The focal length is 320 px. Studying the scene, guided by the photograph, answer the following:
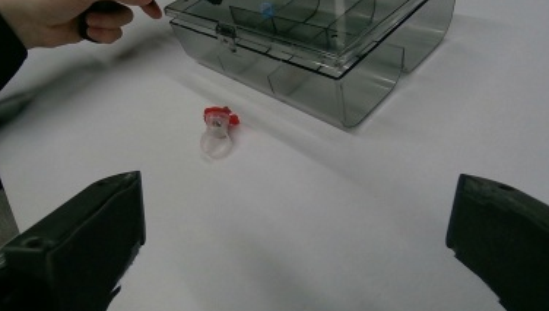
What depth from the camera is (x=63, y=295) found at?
0.052 meters

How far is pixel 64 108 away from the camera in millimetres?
316

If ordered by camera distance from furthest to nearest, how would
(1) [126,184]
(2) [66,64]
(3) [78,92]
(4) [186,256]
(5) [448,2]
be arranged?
1. (2) [66,64]
2. (3) [78,92]
3. (5) [448,2]
4. (4) [186,256]
5. (1) [126,184]

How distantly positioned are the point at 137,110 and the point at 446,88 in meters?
0.239

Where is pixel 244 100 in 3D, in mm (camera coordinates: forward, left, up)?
(244, 23, 43)

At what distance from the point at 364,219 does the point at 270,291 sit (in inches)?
2.22

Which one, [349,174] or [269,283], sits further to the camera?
[349,174]

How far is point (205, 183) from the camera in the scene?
200 mm

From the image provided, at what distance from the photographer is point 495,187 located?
74mm

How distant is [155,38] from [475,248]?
1.251 ft

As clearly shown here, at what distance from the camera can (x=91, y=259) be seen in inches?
2.34

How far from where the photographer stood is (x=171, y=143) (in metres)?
0.234

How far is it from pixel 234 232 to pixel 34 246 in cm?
12.6

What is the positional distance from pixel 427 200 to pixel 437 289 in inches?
1.65

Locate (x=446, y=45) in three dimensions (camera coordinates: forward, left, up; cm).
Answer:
(22.5, -11.9, 7.6)

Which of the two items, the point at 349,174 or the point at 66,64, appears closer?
the point at 349,174

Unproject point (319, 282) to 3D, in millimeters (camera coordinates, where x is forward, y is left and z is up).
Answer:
(143, -20, -57)

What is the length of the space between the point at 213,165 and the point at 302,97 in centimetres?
7.2

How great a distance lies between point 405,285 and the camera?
5.27 inches

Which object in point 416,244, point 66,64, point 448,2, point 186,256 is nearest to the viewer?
point 416,244

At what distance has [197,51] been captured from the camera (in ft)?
0.881

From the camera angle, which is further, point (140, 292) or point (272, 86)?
point (272, 86)

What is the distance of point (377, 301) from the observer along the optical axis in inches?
5.21
